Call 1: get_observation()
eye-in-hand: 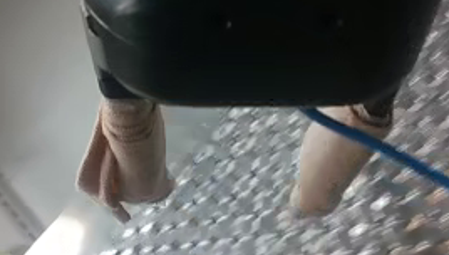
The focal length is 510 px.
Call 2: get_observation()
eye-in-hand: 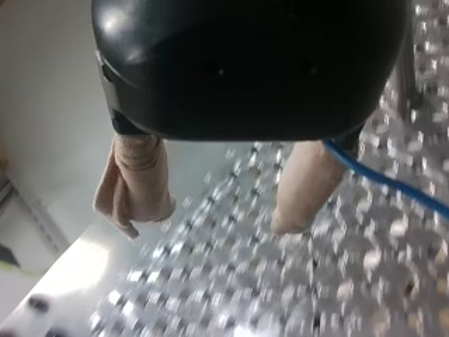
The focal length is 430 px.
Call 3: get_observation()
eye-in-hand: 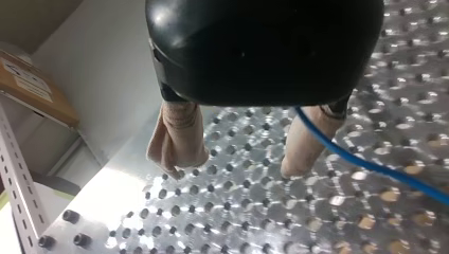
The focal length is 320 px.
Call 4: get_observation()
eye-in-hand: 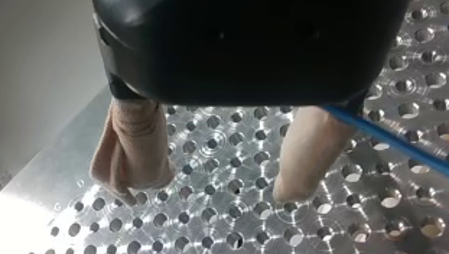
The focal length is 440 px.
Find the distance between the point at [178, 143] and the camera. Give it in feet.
0.8 ft
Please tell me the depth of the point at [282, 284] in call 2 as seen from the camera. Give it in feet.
0.7 ft
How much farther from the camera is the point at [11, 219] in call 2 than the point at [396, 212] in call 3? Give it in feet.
3.8 ft
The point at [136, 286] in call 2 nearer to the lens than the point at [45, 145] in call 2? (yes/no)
yes
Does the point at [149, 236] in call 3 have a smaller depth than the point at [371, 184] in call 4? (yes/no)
no
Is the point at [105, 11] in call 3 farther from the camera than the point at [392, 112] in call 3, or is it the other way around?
the point at [105, 11] in call 3
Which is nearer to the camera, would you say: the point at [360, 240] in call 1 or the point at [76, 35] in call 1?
the point at [360, 240] in call 1
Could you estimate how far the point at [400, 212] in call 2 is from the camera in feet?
0.7 ft
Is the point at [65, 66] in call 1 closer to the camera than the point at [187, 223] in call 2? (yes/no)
no
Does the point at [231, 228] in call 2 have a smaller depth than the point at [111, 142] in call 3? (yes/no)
yes
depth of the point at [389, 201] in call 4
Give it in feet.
0.6 ft
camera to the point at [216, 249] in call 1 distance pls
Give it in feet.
1.0 ft
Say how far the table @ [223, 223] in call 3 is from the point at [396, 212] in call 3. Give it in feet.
0.3 ft
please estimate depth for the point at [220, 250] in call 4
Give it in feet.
0.7 ft
